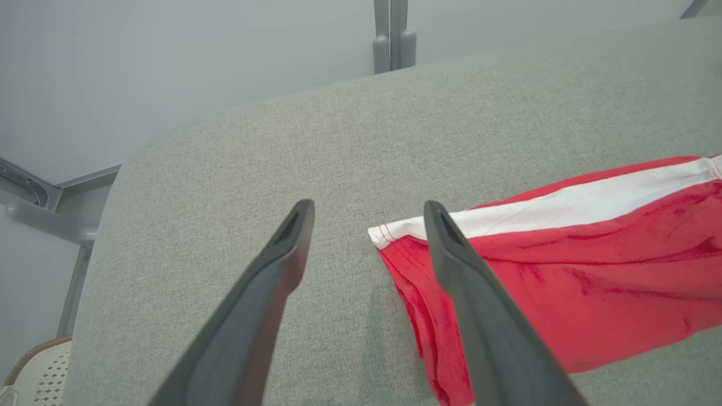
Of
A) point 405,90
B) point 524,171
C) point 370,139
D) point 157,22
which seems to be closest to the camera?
point 524,171

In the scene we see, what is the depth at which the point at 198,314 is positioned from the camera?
0.25 meters

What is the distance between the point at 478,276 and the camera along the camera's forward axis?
7.2cm

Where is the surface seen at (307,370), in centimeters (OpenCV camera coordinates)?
(-4.3, 14.2, 21.7)

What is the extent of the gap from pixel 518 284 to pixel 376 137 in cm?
20.3

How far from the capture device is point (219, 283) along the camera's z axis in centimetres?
25.7

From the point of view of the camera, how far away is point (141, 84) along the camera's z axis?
0.59 m

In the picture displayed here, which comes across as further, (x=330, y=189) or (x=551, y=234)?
(x=330, y=189)

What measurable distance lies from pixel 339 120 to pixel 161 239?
240mm

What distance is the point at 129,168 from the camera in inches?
14.40

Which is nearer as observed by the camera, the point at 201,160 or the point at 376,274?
the point at 376,274

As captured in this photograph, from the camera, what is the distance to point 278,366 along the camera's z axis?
219mm

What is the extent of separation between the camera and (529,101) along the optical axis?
0.33 meters

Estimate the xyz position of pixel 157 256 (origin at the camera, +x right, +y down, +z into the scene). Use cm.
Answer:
(-21.2, 6.6, 28.1)

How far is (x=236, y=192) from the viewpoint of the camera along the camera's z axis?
30.5 cm

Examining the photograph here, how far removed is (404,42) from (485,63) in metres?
0.34

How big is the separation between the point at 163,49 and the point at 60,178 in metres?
0.54

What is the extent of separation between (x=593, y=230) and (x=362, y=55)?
611 millimetres

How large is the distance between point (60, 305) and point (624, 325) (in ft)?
2.96

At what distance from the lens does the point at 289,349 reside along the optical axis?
0.22 m

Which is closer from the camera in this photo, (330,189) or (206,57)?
(330,189)

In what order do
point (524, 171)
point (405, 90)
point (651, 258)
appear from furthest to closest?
point (405, 90), point (524, 171), point (651, 258)

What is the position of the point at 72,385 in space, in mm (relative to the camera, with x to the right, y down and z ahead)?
(-271, 182, 235)
